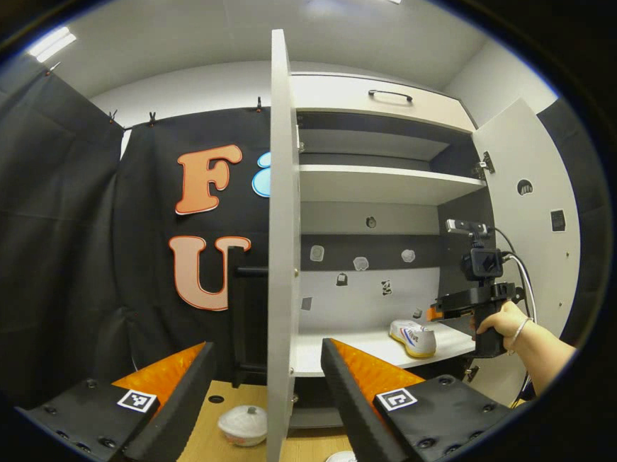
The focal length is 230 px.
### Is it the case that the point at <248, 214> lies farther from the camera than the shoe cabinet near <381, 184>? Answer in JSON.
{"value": true}

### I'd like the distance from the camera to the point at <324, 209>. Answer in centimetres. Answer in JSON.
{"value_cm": 64.1}

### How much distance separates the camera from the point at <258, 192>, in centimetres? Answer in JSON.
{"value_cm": 77.1}

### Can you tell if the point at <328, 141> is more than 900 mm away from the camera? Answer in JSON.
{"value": false}

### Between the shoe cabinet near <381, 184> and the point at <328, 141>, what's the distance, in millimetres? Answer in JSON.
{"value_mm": 213}

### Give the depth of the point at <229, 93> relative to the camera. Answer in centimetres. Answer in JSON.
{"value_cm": 100.1}

